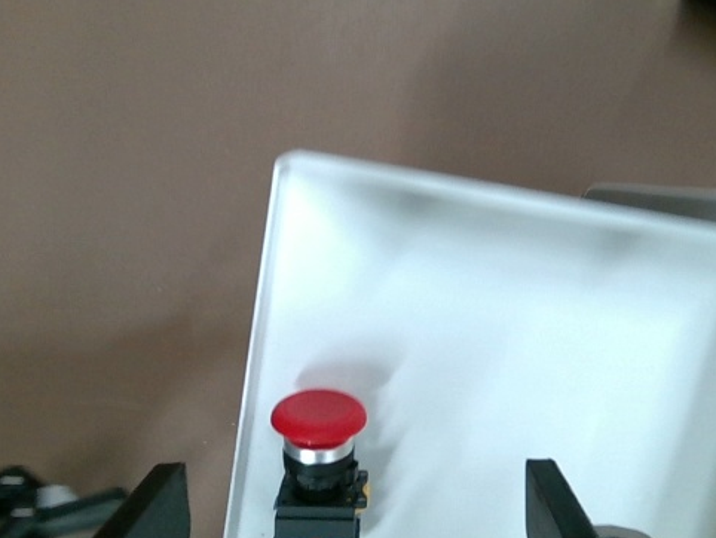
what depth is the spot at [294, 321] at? 9.8 inches
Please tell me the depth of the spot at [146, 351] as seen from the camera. 16.0 inches
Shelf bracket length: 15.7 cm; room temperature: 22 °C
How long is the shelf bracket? 15.7 cm
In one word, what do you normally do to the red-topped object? Press
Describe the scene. A white tray with raised edges sits on a plain brown surface. A red mushroom-shaped push button with a silver collar and a black base is at the tray's left side. Dark gripper fingers show along the bottom edge, and part of a grey object is visible behind the tray on the right.
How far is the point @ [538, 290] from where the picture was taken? 9.7 inches
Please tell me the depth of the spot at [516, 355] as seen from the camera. 9.9 inches
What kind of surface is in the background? A plain brown surface
